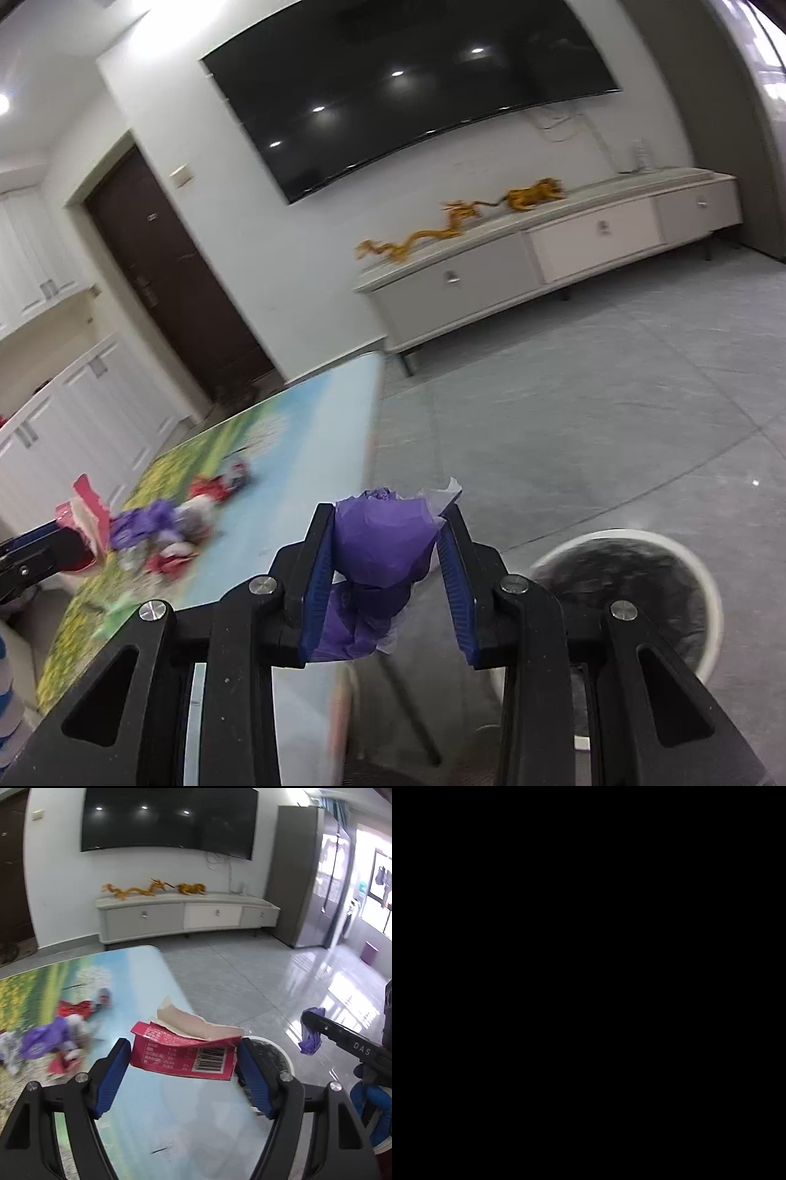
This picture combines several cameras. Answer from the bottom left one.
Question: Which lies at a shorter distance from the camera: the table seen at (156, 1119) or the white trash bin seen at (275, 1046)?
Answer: The closer one is the table.

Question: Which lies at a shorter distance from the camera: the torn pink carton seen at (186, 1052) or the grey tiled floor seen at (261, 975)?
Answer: The closer one is the torn pink carton.

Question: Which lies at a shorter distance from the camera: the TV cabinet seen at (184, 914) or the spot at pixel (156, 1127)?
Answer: The closer one is the spot at pixel (156, 1127).

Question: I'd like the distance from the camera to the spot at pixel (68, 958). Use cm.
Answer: Approximately 123.7 cm.

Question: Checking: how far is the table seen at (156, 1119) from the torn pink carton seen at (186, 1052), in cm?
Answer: 15.3 cm or so.

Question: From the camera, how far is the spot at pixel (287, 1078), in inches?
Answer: Roughly 2.8 in.

